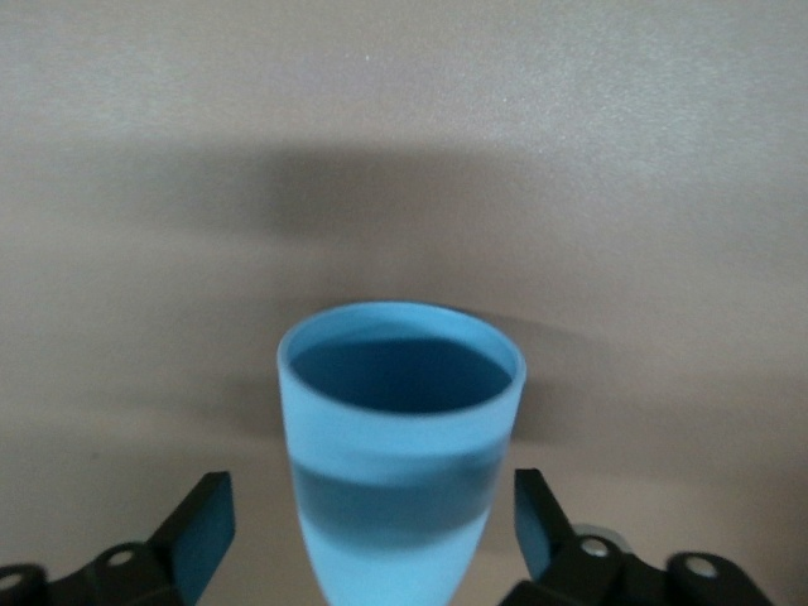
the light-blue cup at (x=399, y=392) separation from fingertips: 4.1 cm
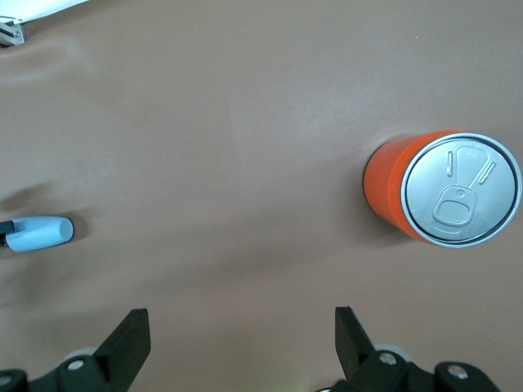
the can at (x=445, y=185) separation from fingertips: 39.8 cm
